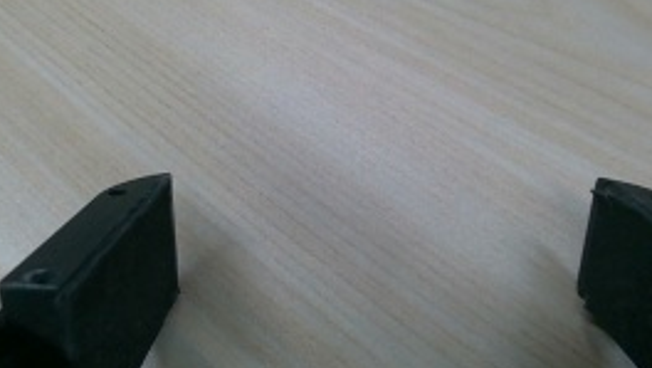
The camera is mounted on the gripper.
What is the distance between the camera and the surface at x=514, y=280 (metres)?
~0.103m
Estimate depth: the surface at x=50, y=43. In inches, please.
~5.1in
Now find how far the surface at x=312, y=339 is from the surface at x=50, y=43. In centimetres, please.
~9.6cm
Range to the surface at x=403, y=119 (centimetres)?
~12.0cm
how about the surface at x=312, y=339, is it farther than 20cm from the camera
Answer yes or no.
no
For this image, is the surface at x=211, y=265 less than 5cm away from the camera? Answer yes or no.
no
